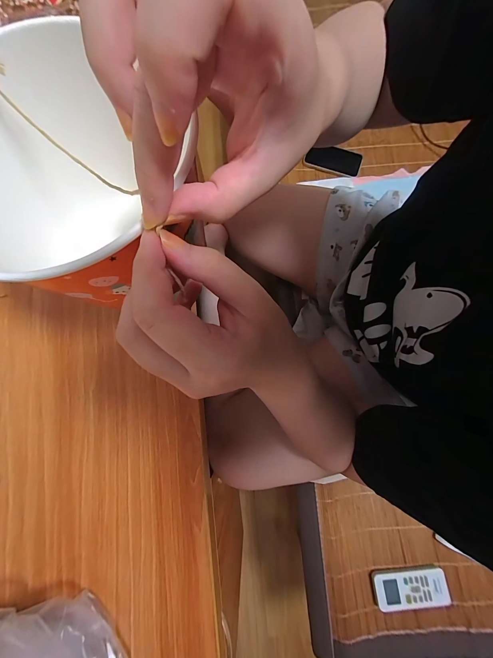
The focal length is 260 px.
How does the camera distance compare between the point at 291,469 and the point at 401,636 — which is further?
the point at 401,636

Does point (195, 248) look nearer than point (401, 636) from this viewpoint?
Yes

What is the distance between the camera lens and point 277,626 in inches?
30.13

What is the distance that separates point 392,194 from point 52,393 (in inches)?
24.71

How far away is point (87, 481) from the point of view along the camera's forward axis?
0.23 metres

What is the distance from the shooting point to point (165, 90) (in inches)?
2.87

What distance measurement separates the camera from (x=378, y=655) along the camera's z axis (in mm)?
448

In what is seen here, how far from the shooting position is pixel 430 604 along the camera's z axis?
1.481 feet

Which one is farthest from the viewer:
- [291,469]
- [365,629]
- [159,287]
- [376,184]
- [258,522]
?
[258,522]

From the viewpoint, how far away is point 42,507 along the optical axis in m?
0.23

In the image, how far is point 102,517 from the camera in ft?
0.74

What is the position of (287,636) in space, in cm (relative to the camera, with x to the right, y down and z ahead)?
(11.9, 90.0, 76.1)

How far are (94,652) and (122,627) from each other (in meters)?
0.03

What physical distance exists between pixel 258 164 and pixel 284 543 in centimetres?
102.0

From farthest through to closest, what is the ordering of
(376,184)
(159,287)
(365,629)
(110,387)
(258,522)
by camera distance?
(258,522), (376,184), (365,629), (110,387), (159,287)

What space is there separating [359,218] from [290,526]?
912mm

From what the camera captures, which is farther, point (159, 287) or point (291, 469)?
point (291, 469)

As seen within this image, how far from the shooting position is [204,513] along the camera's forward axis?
222 millimetres

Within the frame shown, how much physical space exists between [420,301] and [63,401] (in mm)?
386

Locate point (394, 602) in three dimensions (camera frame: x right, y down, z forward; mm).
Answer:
(260, 479, 455)

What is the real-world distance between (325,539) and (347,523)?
0.06 meters

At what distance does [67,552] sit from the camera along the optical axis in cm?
22.1

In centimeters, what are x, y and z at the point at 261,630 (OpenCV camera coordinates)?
(4.2, 87.0, 75.0)
